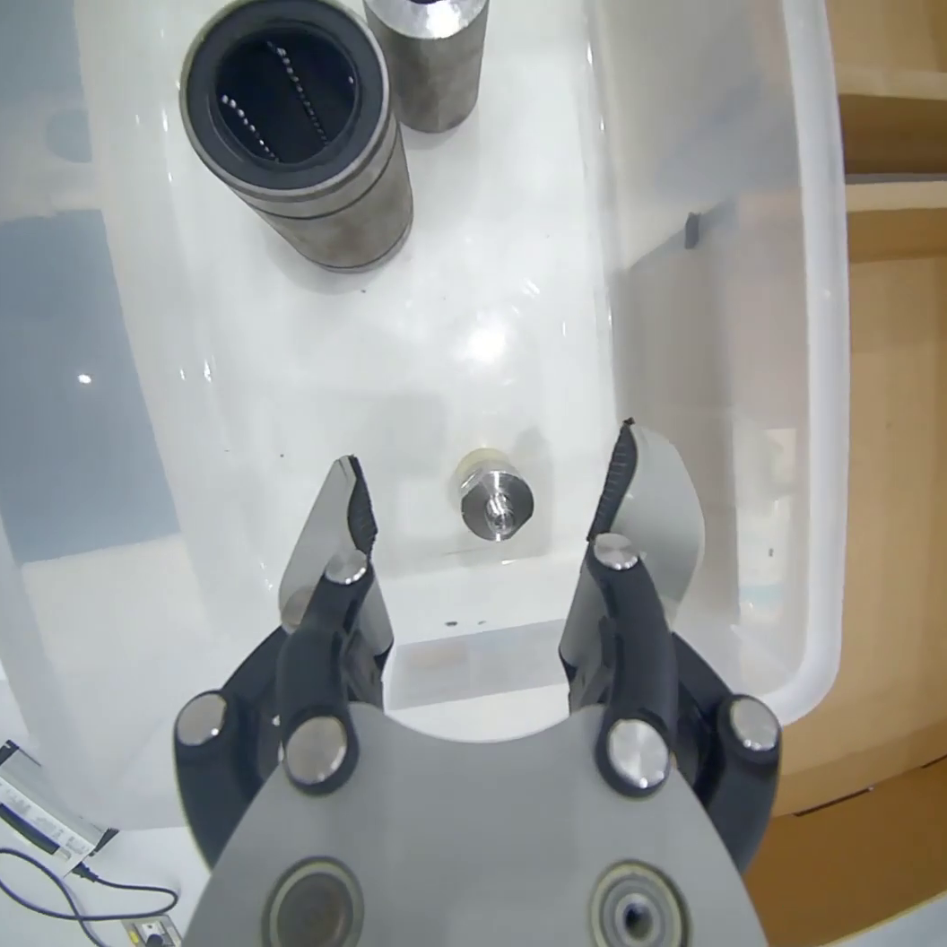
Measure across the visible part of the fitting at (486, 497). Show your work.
Physical span ≈ 2.5 cm
Endpoints: (462, 516), (518, 473)
Apparent span = √((518 − 462)² + (516 − 473)²) = 71 px
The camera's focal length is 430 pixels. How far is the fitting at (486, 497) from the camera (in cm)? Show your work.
Distance = focal length × physical span / apparent span = 430 × 2.5 / 71 = 15.1 cm
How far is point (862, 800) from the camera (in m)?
0.234
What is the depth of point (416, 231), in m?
0.170
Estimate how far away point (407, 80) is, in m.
0.134
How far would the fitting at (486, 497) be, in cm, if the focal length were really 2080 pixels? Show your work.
Distance = focal length × physical span / apparent span = 2080 × 2.5 / 71 = 73.2 cm
